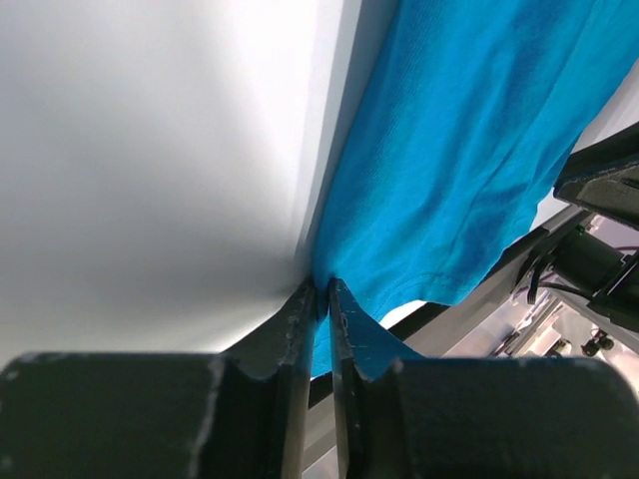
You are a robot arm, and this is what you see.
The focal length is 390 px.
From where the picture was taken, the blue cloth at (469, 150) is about 5.9 inches away.
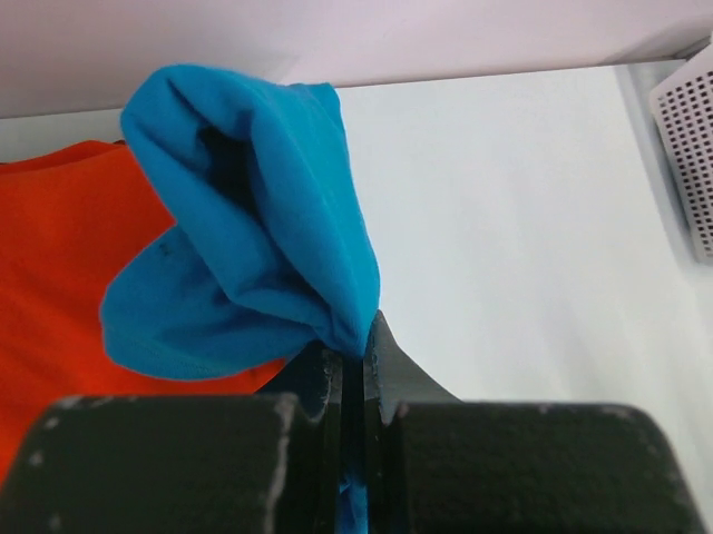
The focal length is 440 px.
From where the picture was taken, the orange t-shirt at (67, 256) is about 9.4 inches away.
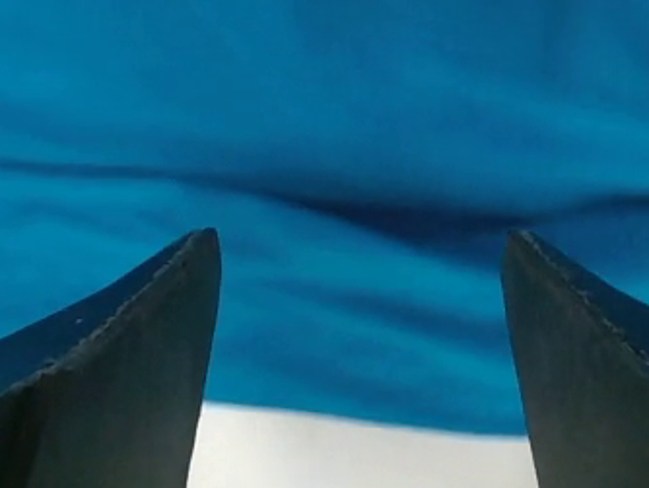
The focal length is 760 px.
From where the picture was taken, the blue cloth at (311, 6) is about 7.3 inches away.
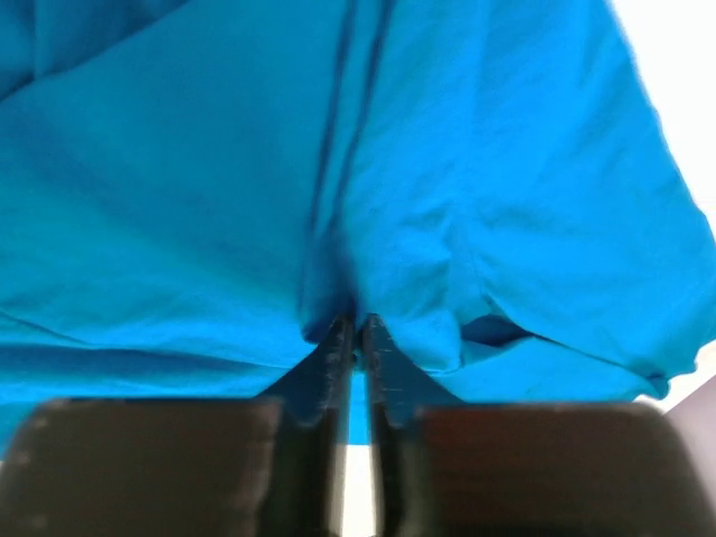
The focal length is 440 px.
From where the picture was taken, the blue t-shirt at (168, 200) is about 4.3 inches away.
